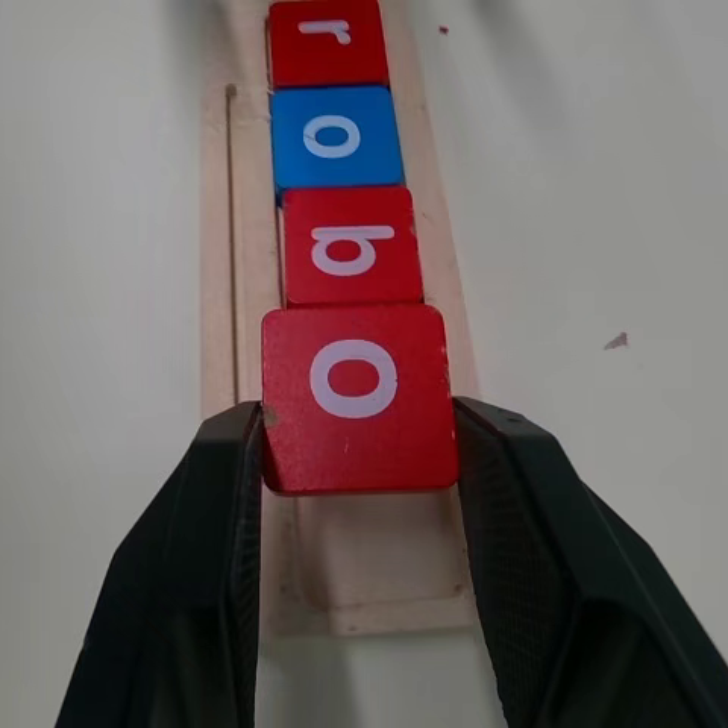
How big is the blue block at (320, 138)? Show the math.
True size ≈ 2.9 cm
Endpoints: (273, 143), (397, 132)
Size in pixels = √((397 - 273)² + (143 - 132)²) = 124 px
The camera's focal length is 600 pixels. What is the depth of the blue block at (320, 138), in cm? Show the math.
Depth = focal length · true size / size in pixels = 600 · 2.9 / 124 = 14.0 cm
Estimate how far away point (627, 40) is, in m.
0.161
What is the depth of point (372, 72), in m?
0.143
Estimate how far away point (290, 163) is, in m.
0.134
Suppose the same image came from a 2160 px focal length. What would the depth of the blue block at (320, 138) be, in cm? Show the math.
Depth = focal length · true size / size in pixels = 2160 · 2.9 / 124 = 50.5 cm
